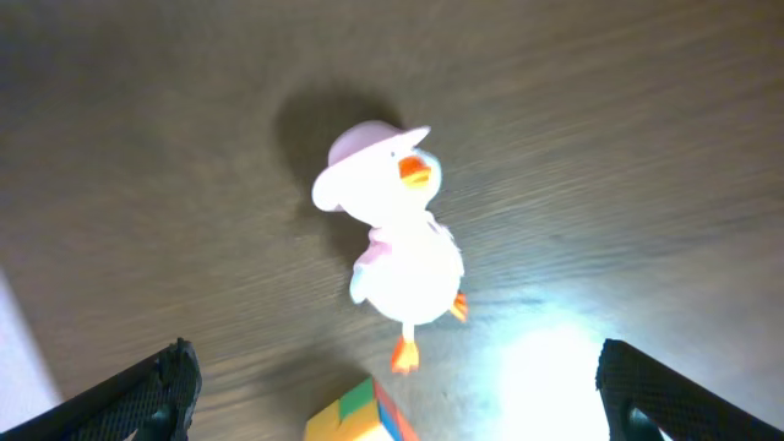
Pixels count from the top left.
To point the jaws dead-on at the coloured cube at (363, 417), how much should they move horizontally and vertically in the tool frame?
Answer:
left by 1.4 cm, down by 11.7 cm
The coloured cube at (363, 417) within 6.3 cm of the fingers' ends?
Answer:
no
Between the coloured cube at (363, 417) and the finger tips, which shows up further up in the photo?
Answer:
the finger tips
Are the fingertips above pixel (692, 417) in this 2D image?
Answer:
yes
